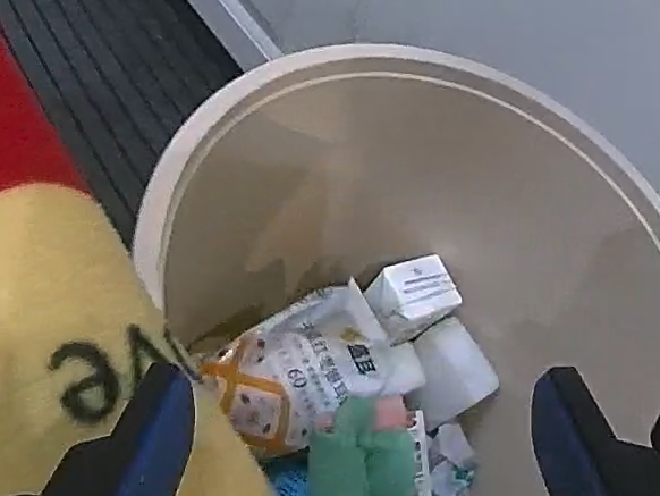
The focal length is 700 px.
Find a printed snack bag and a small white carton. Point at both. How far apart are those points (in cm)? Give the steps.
Printed snack bag: at (287, 370), depth ≈ 39.0 cm
Small white carton: at (423, 291), depth ≈ 41.5 cm
Offset across the image ≈ 9.0 cm
Depth offset = 41.5 − 39.0 = 2.5 cm
Total distance = √(offset across the image² + depth offset²) = √(9.0² + 2.5²) = 9.3 cm
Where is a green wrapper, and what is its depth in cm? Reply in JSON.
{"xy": [366, 484], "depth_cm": 38.7}
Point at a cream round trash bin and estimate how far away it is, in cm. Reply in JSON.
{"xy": [644, 223], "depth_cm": 34.0}
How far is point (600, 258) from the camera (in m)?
0.365
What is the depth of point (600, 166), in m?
0.349
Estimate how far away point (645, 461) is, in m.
0.088
